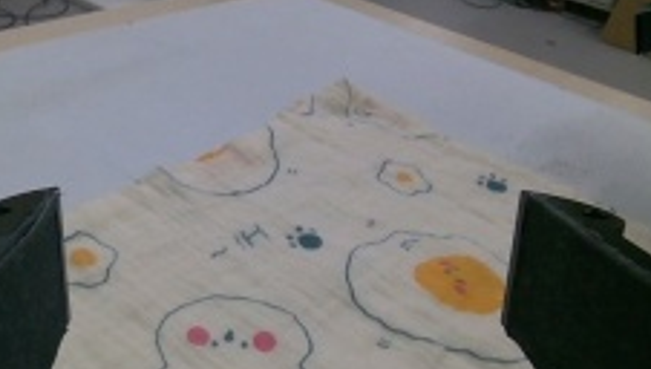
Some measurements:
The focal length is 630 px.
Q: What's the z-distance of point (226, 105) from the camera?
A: 36.1 cm
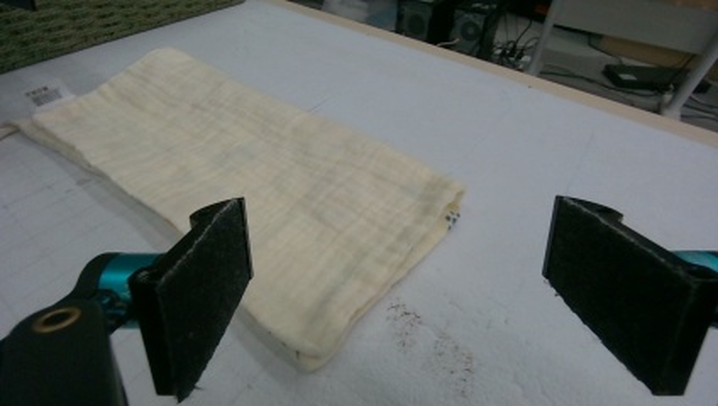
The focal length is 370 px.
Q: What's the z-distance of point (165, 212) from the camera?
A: 22.3 cm
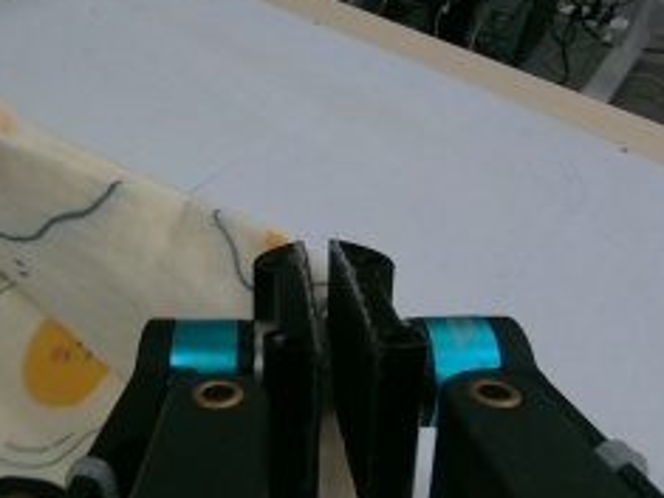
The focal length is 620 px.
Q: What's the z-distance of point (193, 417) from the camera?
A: 6.3 cm
